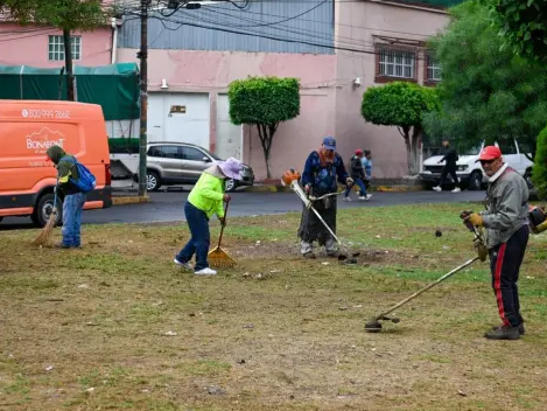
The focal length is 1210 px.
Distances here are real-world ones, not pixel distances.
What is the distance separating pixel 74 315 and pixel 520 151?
30.6 m

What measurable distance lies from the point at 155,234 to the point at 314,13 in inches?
1008

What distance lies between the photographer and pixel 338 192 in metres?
16.6

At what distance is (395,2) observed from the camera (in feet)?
152

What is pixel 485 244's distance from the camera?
10.4m

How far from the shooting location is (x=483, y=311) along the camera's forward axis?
12019 millimetres

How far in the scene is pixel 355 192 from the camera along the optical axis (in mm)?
37271

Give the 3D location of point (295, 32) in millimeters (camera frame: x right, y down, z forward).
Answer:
(811, -6342, 44390)

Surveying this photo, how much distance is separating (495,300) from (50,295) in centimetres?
466

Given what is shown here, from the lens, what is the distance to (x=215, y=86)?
43.9 meters

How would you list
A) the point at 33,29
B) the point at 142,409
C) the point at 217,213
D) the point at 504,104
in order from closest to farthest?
the point at 142,409 → the point at 217,213 → the point at 504,104 → the point at 33,29

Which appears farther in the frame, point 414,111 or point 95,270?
point 414,111

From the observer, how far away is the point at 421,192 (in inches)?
1593

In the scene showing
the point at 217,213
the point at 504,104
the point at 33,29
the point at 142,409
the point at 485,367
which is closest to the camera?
the point at 142,409

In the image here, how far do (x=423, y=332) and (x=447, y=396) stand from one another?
259 centimetres

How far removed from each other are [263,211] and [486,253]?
57.1 feet

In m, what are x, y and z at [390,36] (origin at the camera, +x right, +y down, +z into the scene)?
(4.45, -6.44, 46.36)

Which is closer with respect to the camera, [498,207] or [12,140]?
[498,207]

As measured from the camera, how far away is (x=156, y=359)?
9.18m

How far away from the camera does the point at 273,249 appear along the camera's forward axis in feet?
59.3

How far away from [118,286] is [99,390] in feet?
18.4

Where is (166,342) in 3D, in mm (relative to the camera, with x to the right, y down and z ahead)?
(-886, 1132, 9982)

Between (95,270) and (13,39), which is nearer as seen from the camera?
(95,270)
